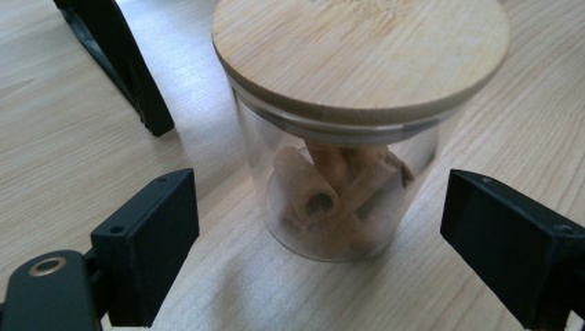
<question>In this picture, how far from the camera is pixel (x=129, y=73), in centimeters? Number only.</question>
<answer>15.3</answer>
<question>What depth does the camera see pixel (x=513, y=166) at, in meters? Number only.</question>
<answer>0.166</answer>
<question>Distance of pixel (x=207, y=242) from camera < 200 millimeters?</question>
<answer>yes</answer>
